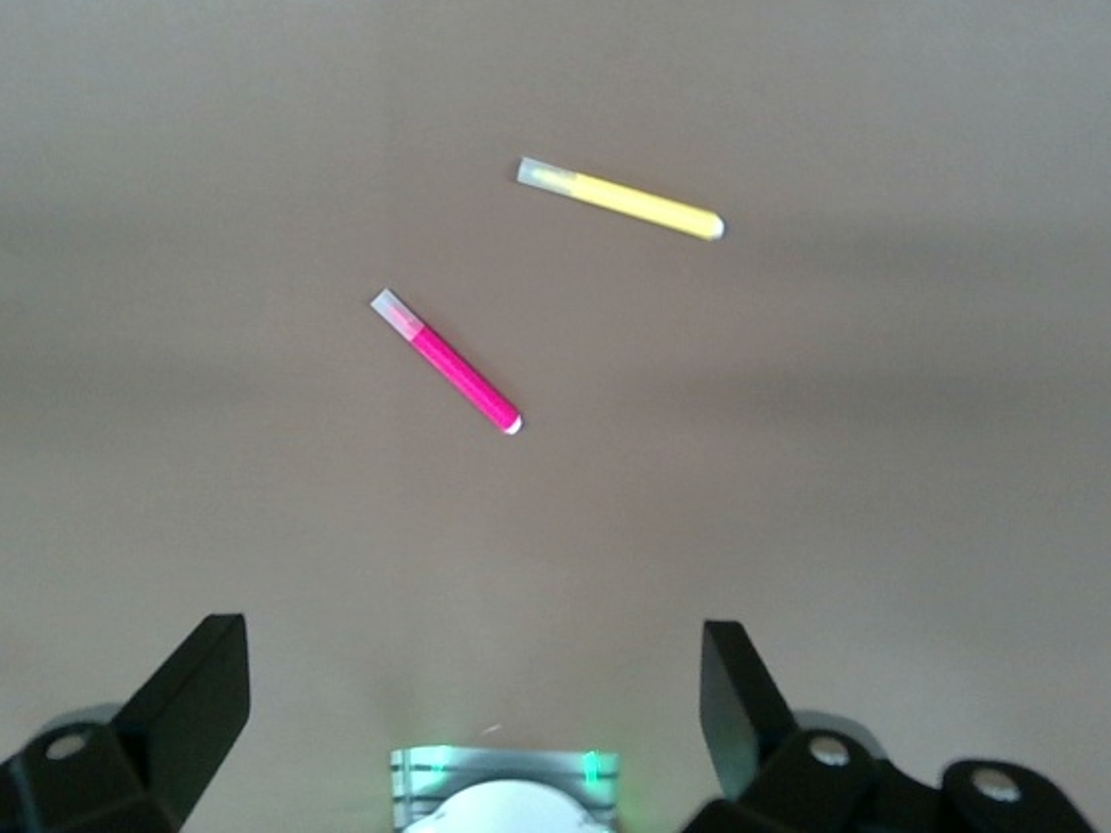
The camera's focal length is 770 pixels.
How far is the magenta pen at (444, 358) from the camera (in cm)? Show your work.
Actual span ≈ 13.3 cm
Endpoints: (377, 295), (519, 430)
Apparent span = √((519 - 377)² + (430 - 295)²) = 196 px
Depth = focal length × actual span / apparent span = 770 × 13.3 / 196 = 52.2 cm
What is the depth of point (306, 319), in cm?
52.1
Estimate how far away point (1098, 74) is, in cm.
45.2
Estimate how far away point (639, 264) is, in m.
0.501
